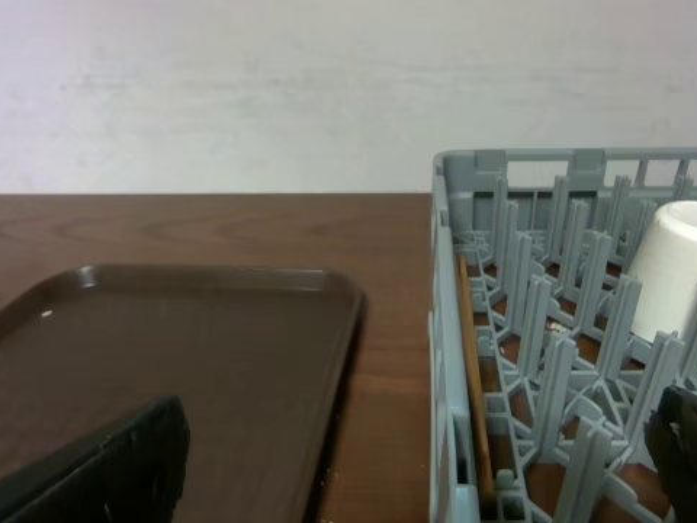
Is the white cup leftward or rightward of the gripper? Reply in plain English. Looks like right.
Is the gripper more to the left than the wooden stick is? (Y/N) Y
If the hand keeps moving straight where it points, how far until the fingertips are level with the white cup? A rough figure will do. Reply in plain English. Approximately 193mm.
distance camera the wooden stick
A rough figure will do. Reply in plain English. It's about 329mm away.
